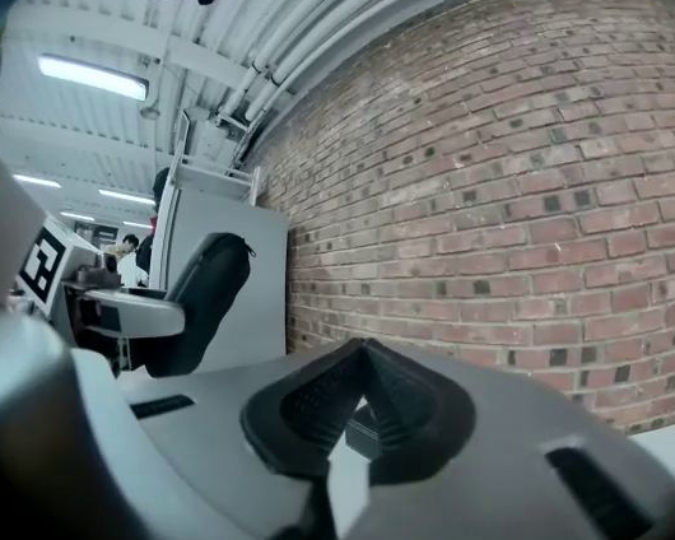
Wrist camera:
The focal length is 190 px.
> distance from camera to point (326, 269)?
Depth: 81.0cm.
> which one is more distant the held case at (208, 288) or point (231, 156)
Farther: point (231, 156)
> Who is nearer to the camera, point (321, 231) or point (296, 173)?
Point (321, 231).
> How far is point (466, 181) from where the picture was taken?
40.7cm or so.
